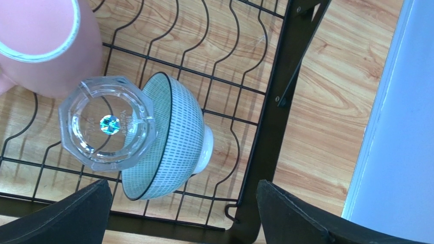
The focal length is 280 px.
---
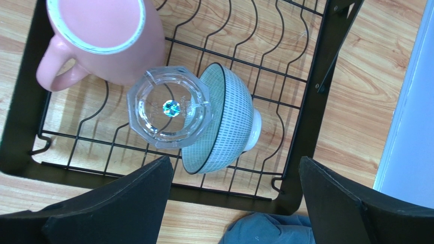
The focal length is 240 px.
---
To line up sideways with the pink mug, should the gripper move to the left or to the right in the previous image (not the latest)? Left.
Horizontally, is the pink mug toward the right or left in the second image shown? Left.
